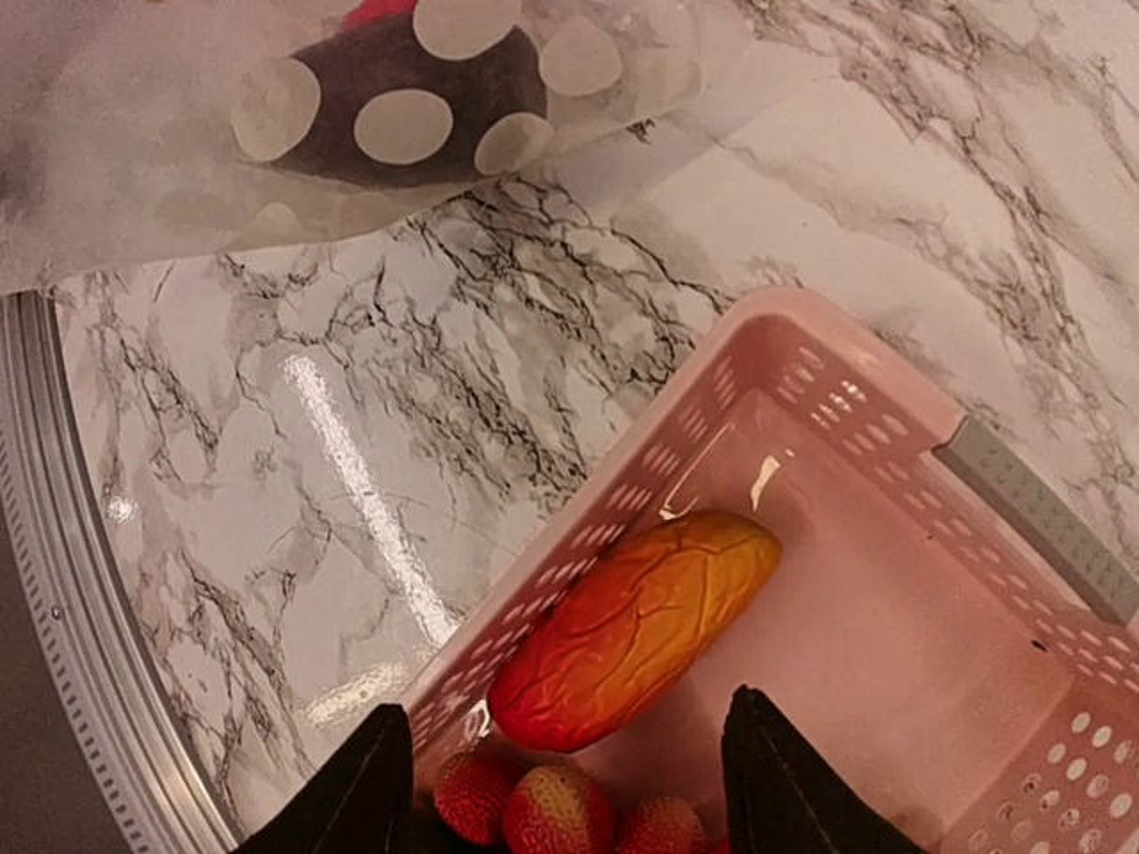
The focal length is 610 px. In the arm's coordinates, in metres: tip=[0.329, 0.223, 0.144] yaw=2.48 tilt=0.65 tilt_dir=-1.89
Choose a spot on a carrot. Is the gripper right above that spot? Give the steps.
Carrot: at (632, 627)
Spot straight below the gripper: (632, 631)
Error right in the picture ≈ 0.000 m
Error up in the picture ≈ 0.001 m
Picture right, in the arm's axes = (cos(yaw), sin(yaw)) = (cos(2.48), sin(2.48)) = (-0.789, 0.614)
Picture up, in the arm's axes = (-sin(yaw), cos(yaw)) = (-0.614, -0.789)
Move = error right * picture right + error up * picture up = 0.000 * (-0.789, 0.614) + 0.001 * (-0.614, -0.789) = (-0.001, -0.001) m
New position = tip + move = (0.329, 0.223) + (-0.001, -0.001) = (0.328, 0.222) m
Length of the move = sqrt((-0.001)^2 + (-0.001)^2) = 0.001 m
Lined up (within 0.02 m)? 0.001 < 0.02, so yes
